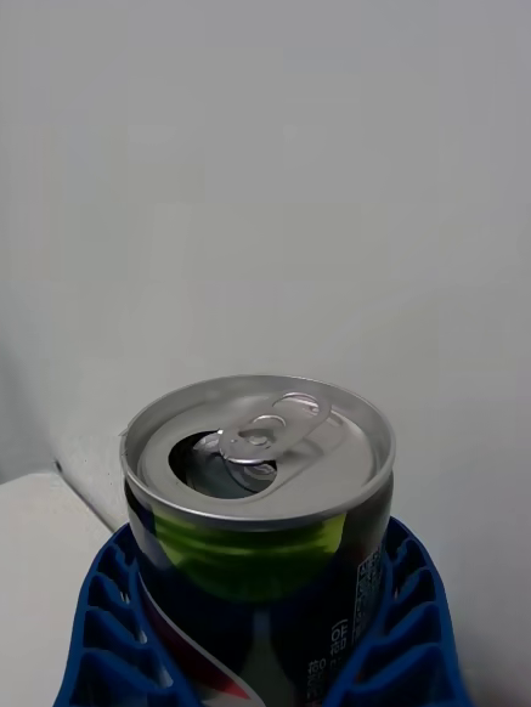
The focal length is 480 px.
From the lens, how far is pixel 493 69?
0.173 metres

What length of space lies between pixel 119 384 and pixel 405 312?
0.348 metres

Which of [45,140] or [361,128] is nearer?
[361,128]

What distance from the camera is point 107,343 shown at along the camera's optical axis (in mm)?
490

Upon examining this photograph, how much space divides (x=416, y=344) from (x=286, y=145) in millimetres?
125

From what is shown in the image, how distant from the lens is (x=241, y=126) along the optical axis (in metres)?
0.275

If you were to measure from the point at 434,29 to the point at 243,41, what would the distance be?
115mm

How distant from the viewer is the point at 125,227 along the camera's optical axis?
40.3 cm

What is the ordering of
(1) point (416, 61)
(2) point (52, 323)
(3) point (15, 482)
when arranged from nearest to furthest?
(1) point (416, 61)
(2) point (52, 323)
(3) point (15, 482)

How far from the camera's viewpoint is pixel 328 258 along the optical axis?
0.249m

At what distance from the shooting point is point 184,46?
296 millimetres

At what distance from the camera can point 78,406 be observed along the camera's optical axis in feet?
2.008

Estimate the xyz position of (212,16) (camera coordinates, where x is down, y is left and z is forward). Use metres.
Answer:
(-0.192, 0.030, 0.272)

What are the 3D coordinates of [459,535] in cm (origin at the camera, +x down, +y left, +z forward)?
(8.8, -9.4, 22.8)

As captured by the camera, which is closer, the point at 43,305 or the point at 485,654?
the point at 485,654

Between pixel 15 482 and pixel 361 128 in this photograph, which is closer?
pixel 361 128

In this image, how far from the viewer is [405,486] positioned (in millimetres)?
246

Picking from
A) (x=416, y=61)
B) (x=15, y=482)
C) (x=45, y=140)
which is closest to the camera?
(x=416, y=61)

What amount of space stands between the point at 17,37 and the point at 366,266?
470 millimetres

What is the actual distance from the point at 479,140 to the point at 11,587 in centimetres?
62.9

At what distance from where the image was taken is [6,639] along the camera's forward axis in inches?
18.74

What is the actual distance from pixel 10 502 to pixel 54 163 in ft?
1.616

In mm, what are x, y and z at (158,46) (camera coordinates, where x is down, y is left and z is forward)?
(-202, 70, 314)
